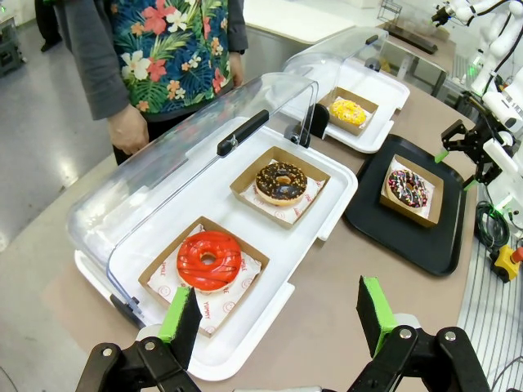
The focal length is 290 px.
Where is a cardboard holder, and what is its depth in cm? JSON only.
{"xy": [274, 153], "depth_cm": 57.4}
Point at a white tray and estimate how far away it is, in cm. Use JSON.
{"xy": [218, 355], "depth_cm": 35.7}
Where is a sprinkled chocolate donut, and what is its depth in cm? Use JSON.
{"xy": [405, 184], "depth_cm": 56.5}
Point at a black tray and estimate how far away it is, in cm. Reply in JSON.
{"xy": [433, 248], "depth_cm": 50.8}
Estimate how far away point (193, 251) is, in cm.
40.8
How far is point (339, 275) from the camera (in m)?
0.459
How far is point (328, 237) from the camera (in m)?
0.500
